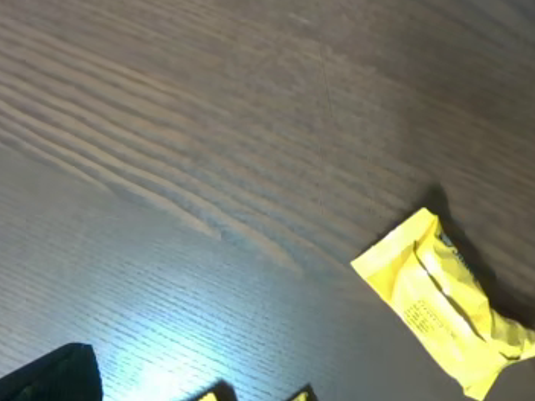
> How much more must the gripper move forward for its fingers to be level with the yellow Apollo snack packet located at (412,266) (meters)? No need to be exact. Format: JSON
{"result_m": 0.17}
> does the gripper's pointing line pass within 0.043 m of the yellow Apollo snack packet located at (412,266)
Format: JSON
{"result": false}
